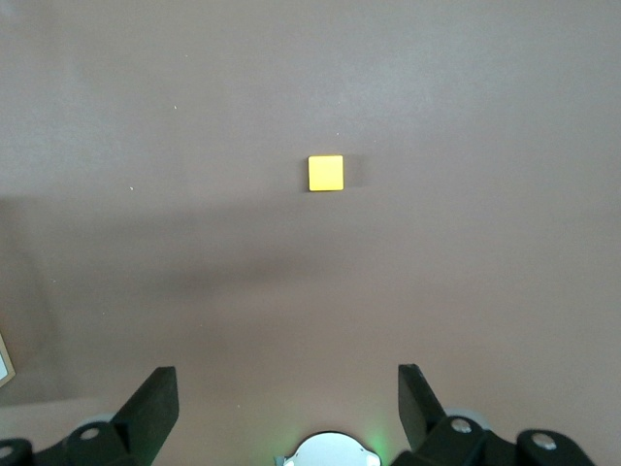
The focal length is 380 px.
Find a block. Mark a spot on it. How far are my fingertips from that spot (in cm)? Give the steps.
Where the fingertips would meet: pixel (288, 371), depth ≈ 16.4 cm
Block: pixel (324, 167), depth ≈ 54.7 cm
Forward = object depth - fingertip depth = 54.7 - 16.4 = 38.3 cm
Right of the fingertips ≈ 2.8 cm
Down from the fingertips ≈ -15.7 cm
Straight-line distance = √(forward² + right² + down²) = √(38.3² + 2.8² + (-15.7)²) = 41.5 cm
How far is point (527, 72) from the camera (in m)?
0.547
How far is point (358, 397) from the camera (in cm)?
69.6
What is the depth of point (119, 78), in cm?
57.1
